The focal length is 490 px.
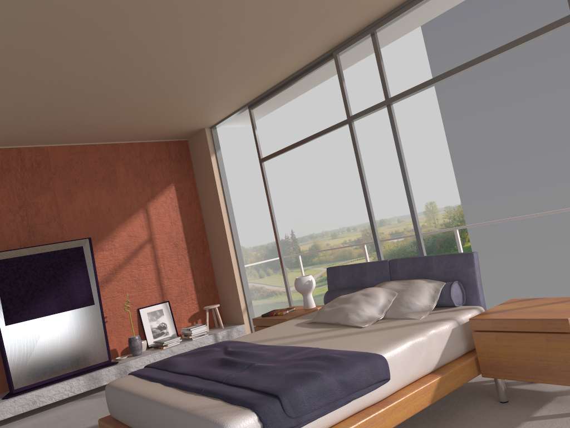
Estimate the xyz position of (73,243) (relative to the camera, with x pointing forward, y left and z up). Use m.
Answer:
(6.02, 2.58, -0.36)

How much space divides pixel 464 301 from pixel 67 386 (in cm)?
440

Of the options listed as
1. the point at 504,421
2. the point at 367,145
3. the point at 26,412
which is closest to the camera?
the point at 504,421

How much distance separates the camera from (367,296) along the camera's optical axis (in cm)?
394

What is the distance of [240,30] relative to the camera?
424 cm

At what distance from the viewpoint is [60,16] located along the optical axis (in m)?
3.45

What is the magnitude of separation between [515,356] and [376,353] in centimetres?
89

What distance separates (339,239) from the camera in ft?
78.4

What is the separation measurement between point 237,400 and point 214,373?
0.61 meters

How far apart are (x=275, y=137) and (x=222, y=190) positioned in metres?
17.4

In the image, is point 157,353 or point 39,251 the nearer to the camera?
point 39,251

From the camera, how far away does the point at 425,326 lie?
3.25 m

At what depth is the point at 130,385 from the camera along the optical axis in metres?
3.35

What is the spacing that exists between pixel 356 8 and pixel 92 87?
2613 mm

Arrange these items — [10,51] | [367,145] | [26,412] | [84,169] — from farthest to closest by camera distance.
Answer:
1. [367,145]
2. [84,169]
3. [26,412]
4. [10,51]

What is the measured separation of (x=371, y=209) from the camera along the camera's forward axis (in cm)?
502

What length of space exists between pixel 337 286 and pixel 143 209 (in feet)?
11.2

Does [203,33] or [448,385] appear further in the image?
[203,33]

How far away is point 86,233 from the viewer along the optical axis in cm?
650

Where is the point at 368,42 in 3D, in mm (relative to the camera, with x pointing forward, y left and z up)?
(5154, -875, 1793)

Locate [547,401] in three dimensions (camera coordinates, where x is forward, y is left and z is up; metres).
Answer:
(3.08, -1.64, -1.17)

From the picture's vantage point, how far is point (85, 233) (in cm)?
650

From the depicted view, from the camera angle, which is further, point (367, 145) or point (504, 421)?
point (367, 145)
